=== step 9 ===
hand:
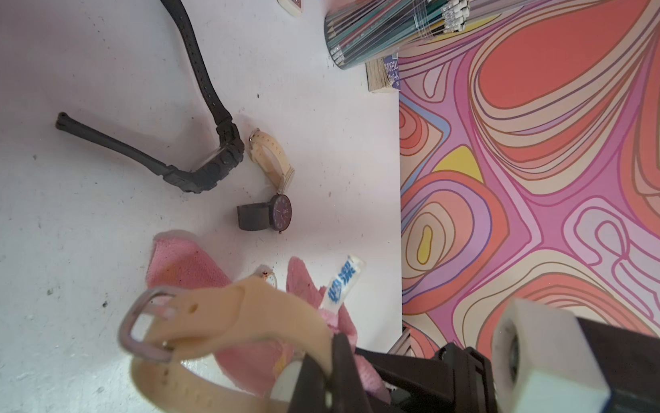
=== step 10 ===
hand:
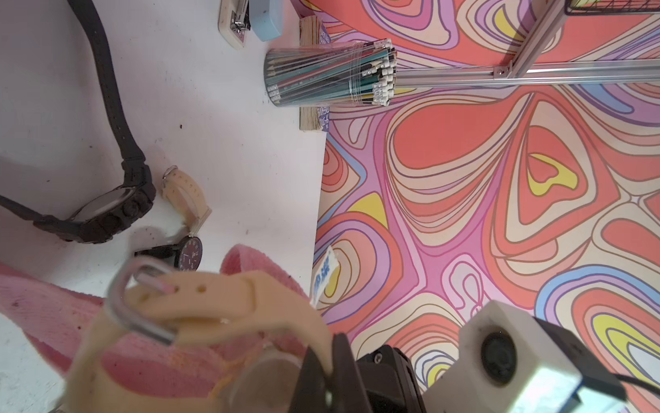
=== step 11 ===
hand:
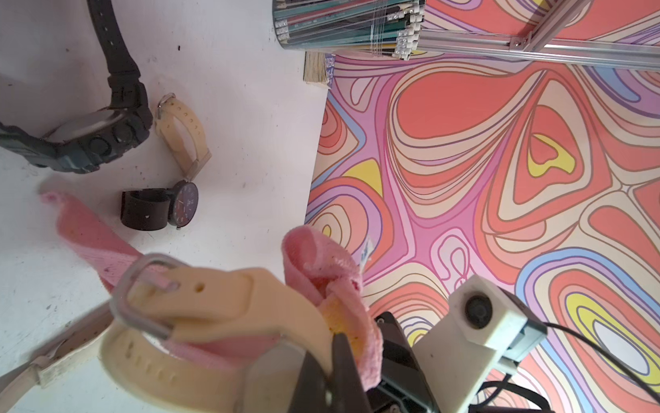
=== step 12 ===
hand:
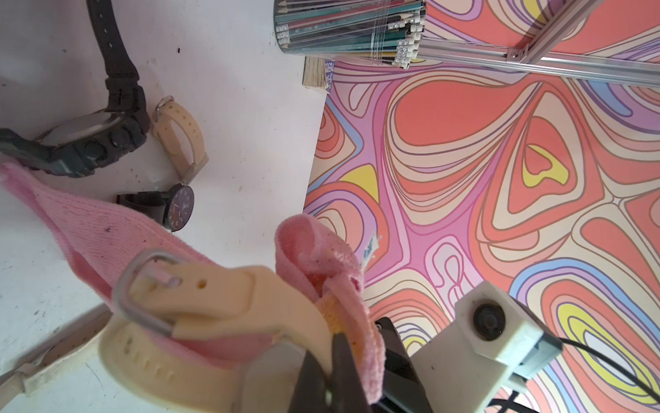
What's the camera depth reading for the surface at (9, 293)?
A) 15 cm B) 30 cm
A)
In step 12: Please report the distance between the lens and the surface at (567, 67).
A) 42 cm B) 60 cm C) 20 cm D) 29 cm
B)
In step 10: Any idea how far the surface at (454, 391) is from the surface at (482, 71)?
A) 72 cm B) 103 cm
A)
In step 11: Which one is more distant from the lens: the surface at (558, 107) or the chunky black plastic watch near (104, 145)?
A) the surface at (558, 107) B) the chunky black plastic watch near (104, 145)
A)
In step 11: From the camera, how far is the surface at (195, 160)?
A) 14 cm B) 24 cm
B)
